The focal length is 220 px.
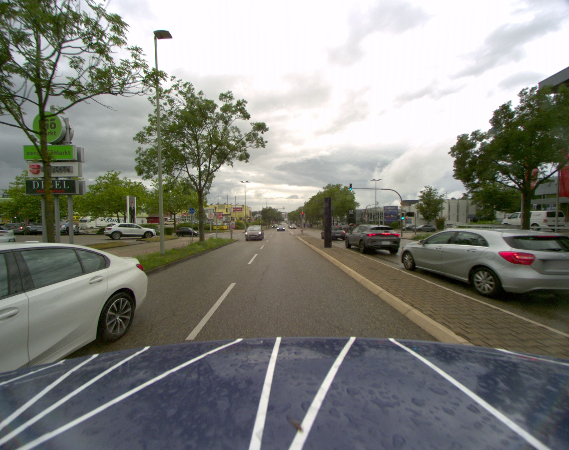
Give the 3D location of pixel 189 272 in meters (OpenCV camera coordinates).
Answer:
(-3.64, 1.79, 8.20)

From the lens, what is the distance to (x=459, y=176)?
55.1 feet

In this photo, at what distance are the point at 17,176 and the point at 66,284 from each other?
47286 mm

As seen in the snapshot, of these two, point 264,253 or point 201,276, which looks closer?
point 201,276

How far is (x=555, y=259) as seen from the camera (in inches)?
160

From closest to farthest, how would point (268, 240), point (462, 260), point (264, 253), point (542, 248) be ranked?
1. point (542, 248)
2. point (462, 260)
3. point (264, 253)
4. point (268, 240)

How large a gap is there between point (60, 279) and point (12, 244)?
12573mm

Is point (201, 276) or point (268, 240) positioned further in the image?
point (268, 240)

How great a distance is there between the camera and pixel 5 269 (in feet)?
6.70

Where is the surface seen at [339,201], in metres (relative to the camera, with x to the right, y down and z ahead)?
(16.29, -6.80, 65.84)

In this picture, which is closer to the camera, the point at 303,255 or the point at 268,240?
the point at 303,255

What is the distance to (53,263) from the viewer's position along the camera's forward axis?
2.53 meters

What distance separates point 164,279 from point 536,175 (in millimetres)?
23022

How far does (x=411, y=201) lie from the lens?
3181 inches

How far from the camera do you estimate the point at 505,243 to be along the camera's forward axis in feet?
14.8

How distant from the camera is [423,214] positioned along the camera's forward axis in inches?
2254

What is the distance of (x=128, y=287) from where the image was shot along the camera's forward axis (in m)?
3.36

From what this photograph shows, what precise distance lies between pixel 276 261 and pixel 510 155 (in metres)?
14.0

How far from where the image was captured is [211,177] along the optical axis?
60.1 ft

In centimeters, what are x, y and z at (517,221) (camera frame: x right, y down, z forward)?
(2474, -34, 2403)

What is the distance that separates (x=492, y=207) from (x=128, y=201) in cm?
7595

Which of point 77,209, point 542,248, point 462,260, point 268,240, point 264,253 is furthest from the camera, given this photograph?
point 77,209

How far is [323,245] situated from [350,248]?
2149 mm
